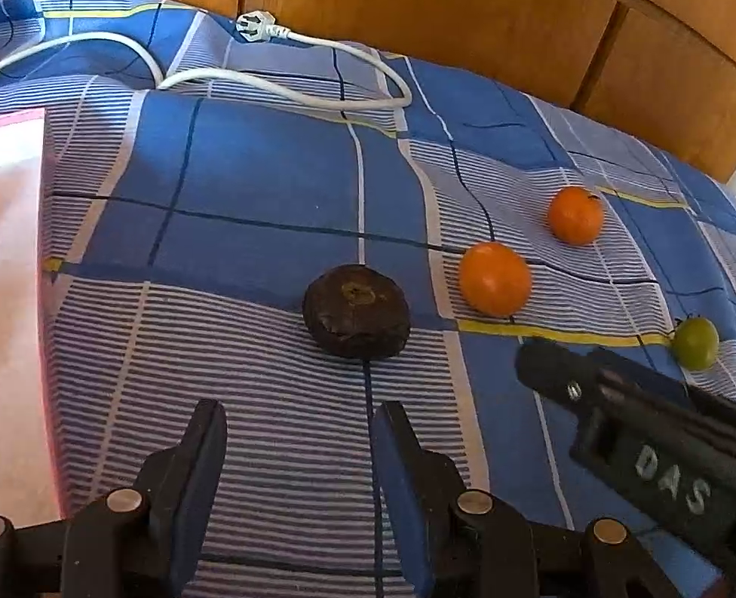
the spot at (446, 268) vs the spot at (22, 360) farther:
spot at (446, 268)
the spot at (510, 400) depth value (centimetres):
19
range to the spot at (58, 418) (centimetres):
13
